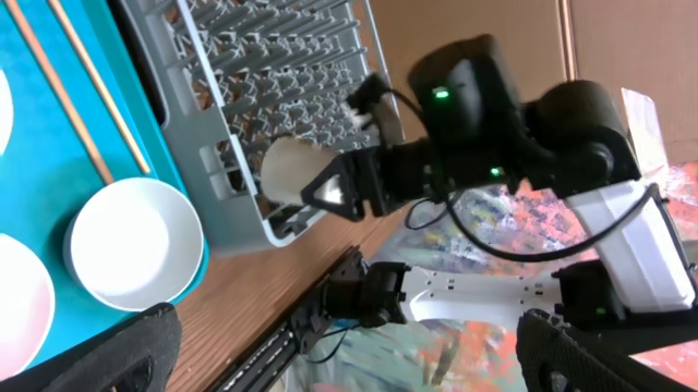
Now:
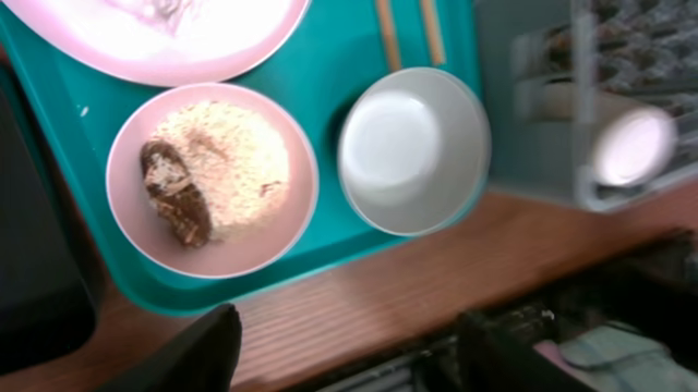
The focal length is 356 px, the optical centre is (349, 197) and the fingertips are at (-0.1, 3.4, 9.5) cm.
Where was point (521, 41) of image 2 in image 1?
[204, 151]
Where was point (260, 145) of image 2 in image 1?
out of view
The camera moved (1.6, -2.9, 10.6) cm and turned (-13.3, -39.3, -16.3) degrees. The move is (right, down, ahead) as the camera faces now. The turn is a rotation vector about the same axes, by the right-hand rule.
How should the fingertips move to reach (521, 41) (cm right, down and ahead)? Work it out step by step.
Same point in image 1: (204, 151)
Lens distortion: small, but the point shifts too little to triangulate reliably
Depth ≈ 25.1 cm
Right of the camera ≈ 12.3 cm
Down from the camera ≈ -11.1 cm
From the fingertips = (right, down, depth) − fingertips = (12.3, -11.1, 25.1) − (-0.1, 3.4, 9.5) = (12.4, -14.5, 15.6) cm
Would the fingertips close on that exact spot? no
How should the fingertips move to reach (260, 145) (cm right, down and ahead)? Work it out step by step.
Same point in image 1: out of view, so can't triangulate
Depth ≈ 24.5 cm
Right of the camera = (x − centre x) × depth ÷ focal length = (260 − 349) × 24.5 ÷ 356 = -6.1 cm
Down from the camera = (y − centre y) × depth ÷ focal length = (145 − 197) × 24.5 ÷ 356 = -3.6 cm
From the fingertips = (right, down, depth) − fingertips = (-6.1, -3.6, 24.5) − (-0.1, 3.4, 9.5) = (-6.0, -7.0, 15.0) cm
Would the fingertips close on that exact spot? no
